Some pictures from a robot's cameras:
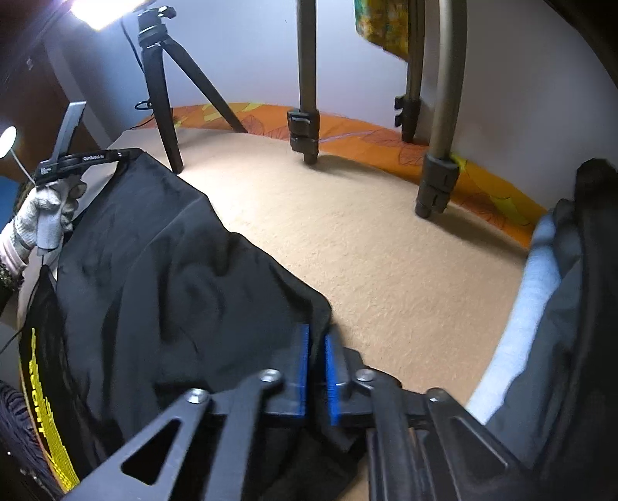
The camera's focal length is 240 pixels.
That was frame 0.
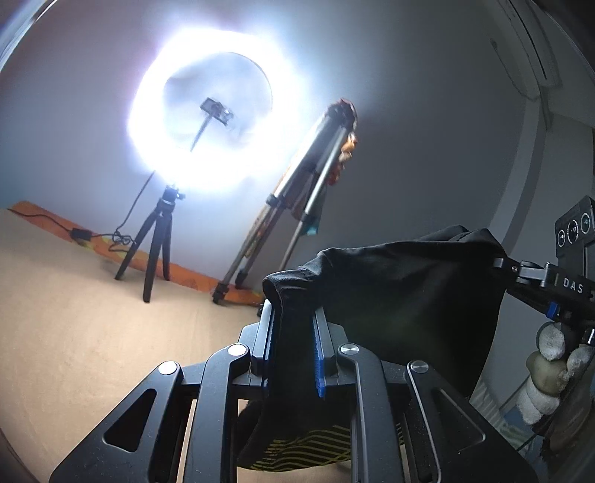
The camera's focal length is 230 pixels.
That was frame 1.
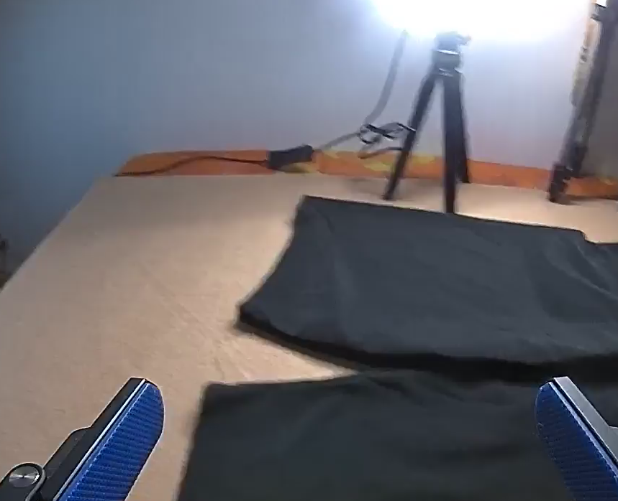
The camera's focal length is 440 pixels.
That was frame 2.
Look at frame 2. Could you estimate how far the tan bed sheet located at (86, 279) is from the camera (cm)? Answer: Approximately 41.6 cm.
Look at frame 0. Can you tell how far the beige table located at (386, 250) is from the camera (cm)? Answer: Approximately 14.7 cm.
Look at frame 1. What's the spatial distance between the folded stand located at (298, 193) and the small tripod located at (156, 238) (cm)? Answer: Around 28.1 cm, point to point.
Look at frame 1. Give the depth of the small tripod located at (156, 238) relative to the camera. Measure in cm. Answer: Approximately 33.5 cm.
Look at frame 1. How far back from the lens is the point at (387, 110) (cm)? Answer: 48.3 cm from the camera.
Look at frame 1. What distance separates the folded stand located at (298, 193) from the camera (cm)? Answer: That's 44.8 cm.
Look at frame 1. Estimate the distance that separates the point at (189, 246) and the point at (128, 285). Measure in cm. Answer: Roughly 18.0 cm in a straight line.
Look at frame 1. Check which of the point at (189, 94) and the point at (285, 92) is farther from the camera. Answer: The point at (285, 92).
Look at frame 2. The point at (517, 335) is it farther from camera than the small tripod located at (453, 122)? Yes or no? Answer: no
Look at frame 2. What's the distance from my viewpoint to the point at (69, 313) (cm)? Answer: That's 37.6 cm.
